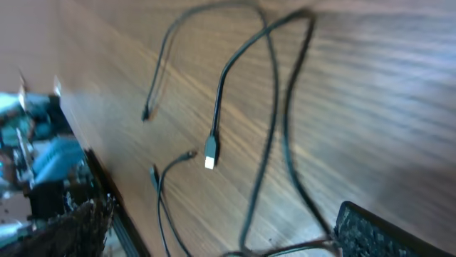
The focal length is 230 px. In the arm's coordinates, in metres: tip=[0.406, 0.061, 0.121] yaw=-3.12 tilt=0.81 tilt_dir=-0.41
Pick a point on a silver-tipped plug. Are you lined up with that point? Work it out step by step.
Silver-tipped plug: pixel (210, 153)
Going straight down, the gripper lands at: (337, 157)
Gap right in the picture ≈ -0.146 m
Gap up in the picture ≈ -0.020 m
Picture right, in the arm's axes = (cos(yaw), sin(yaw)) = (cos(-3.12), sin(-3.12)) = (-1.000, -0.022)
Picture up, in the arm's axes = (-sin(yaw), cos(yaw)) = (0.022, -1.000)
Move = gap right · picture right + gap up · picture up = -0.146 · (-1.000, -0.022) + (-0.020) · (0.022, -1.000) = (0.146, 0.023) m
Target = tip + move = (0.406, 0.061) + (0.146, 0.023) = (0.552, 0.084) m
Length of the move = √(0.146² + 0.023²) = 0.148 m
Lined up (within 0.02 m)? 0.148 ≥ 0.02, so no
